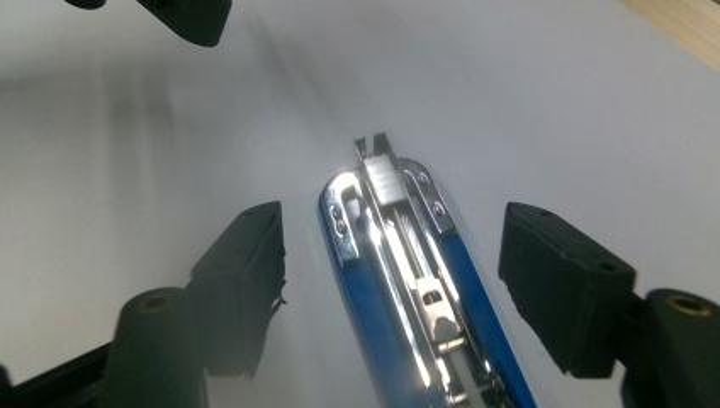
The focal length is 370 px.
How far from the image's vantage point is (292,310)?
161 mm

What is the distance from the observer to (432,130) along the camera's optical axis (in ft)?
0.706

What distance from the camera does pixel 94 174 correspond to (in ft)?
0.688

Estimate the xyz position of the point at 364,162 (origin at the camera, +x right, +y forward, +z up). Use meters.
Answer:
(0.002, 0.160, 0.018)

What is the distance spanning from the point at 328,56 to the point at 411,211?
158 millimetres

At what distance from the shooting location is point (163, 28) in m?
0.290

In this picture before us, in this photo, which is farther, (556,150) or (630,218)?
(556,150)

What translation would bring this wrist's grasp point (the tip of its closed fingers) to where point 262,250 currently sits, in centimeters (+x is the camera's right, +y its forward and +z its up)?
(-3.0, -3.3, -0.4)

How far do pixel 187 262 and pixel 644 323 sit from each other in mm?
174

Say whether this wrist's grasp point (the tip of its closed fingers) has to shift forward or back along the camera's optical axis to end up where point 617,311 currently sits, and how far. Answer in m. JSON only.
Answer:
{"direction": "back", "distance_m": 0.046}

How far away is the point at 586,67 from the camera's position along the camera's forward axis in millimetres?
238

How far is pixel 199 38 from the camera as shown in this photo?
0.421 ft

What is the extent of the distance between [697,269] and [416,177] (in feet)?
0.422

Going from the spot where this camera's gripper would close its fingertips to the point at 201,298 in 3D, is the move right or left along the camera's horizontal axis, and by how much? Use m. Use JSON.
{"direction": "left", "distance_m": 0.037}

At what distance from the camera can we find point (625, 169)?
0.631ft

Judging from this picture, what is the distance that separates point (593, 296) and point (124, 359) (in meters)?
0.078

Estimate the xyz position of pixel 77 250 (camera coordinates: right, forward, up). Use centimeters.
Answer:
(-14.1, 18.3, -2.4)

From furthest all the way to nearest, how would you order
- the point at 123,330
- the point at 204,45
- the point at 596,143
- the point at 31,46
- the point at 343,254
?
the point at 31,46 > the point at 596,143 > the point at 343,254 > the point at 204,45 > the point at 123,330

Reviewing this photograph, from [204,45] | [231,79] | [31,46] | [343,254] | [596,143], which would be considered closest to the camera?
[204,45]

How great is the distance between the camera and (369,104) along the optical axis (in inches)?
9.07

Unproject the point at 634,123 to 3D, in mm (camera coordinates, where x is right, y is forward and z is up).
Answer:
(157, 209, 46)

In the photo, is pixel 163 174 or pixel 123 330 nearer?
pixel 123 330

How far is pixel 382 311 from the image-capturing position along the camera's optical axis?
145mm

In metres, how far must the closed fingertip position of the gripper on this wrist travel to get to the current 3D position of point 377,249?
0.039

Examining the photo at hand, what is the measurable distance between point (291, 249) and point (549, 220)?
122 millimetres

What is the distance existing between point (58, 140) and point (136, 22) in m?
0.128
